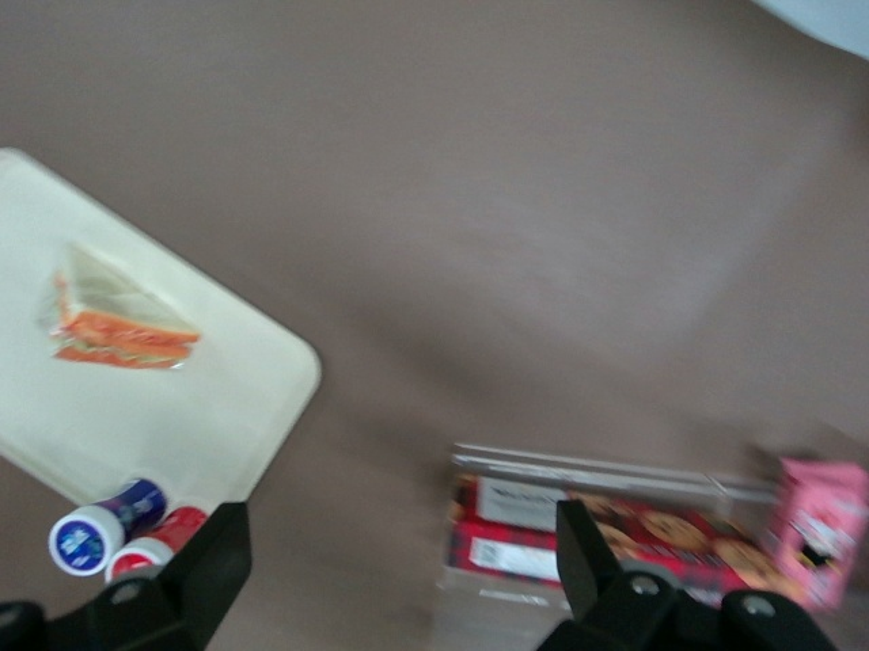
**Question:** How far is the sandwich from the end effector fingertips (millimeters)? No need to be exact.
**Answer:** 374

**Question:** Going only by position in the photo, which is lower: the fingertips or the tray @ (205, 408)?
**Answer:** the fingertips

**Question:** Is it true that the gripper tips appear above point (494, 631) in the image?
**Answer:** yes

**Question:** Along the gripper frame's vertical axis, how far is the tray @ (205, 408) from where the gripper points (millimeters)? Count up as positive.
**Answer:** -70

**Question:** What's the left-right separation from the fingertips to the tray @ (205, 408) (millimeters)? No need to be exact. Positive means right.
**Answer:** -217

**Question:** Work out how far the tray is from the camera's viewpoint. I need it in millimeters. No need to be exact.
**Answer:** 500

